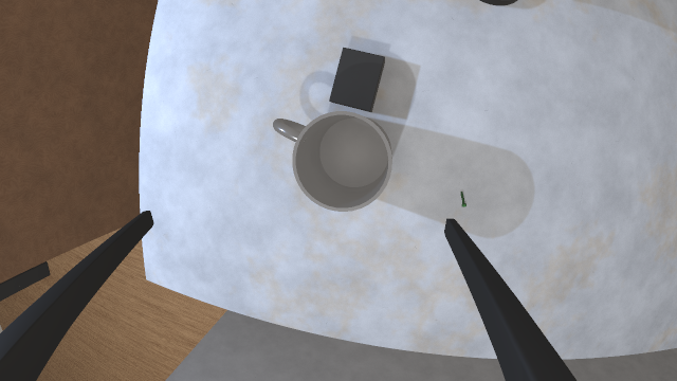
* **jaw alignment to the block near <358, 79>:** right 3.1 centimeters, up 3.0 centimeters
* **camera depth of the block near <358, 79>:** 29.3 centimeters
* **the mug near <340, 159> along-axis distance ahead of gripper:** 22.6 centimeters
